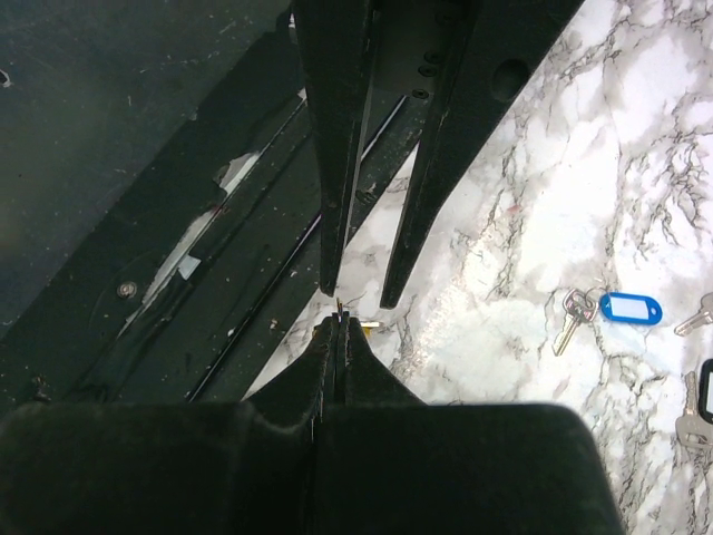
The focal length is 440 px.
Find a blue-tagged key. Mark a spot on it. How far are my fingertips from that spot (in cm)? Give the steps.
Where the fingertips would meet: at (341, 327), depth ≈ 14.9 cm
Blue-tagged key: at (619, 307), depth ≈ 32.3 cm
Ahead = object depth - fingertip depth = 32.3 - 14.9 = 17.4 cm
Right of the fingertips ≈ 20.0 cm
Down from the fingertips ≈ 0.8 cm
Straight-line distance = √(ahead² + right² + down²) = √(17.4² + 20.0² + 0.8²) = 26.5 cm
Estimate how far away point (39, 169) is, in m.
0.307
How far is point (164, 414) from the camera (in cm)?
3.4
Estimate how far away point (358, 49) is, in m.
0.101
